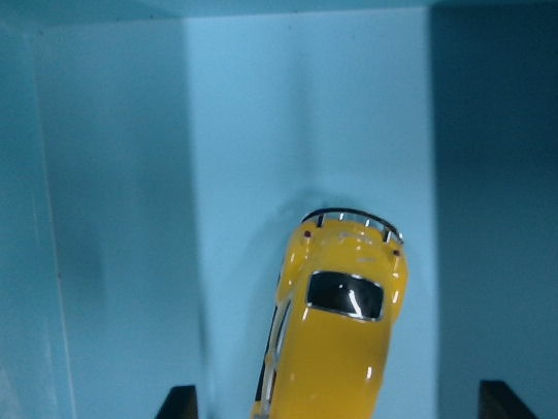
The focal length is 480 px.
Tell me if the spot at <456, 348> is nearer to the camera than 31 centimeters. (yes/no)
yes
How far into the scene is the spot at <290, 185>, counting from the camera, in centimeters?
approx. 19.7 centimeters
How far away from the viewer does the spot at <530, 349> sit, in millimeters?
approx. 200 millimeters
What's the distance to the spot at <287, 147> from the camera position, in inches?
approx. 7.7 inches
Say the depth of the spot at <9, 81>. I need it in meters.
approx. 0.180 meters
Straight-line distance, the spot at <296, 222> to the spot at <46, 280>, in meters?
approx. 0.103 meters
